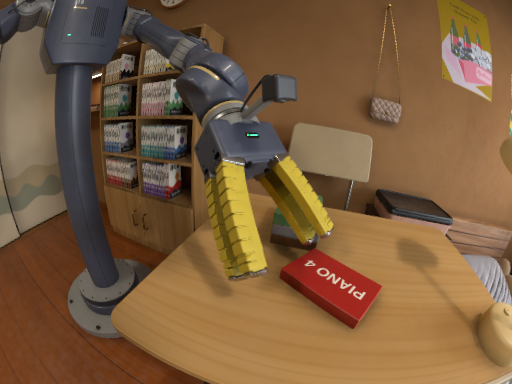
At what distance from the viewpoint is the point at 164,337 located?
0.15 meters

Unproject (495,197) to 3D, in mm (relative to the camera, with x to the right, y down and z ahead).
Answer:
(1570, 36, 736)

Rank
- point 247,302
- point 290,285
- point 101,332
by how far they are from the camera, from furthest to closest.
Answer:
point 101,332, point 290,285, point 247,302

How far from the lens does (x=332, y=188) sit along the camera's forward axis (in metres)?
1.07

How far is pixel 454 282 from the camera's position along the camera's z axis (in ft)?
0.69

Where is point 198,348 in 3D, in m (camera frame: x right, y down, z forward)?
(-0.050, 0.135, 0.143)

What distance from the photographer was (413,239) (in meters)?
0.34

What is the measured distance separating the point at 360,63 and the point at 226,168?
103.2 cm

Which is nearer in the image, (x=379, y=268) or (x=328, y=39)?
(x=379, y=268)

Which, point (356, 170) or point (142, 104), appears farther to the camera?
point (142, 104)

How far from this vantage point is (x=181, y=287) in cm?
20.9

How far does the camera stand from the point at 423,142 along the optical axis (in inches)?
33.16

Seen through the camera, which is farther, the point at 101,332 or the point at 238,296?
the point at 101,332

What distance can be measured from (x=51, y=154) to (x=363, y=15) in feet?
8.16

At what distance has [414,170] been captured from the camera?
90.3 cm

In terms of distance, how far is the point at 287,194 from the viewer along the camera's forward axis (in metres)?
0.26

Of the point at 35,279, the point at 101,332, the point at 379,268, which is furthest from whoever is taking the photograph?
the point at 35,279

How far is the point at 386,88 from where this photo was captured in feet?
2.70

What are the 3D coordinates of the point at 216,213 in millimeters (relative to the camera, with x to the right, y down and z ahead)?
(-38, 20, 198)

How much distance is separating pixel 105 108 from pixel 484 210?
258.2cm

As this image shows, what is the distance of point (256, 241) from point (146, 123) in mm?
1186

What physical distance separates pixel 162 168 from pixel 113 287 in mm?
669

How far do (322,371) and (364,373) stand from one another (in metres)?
0.04
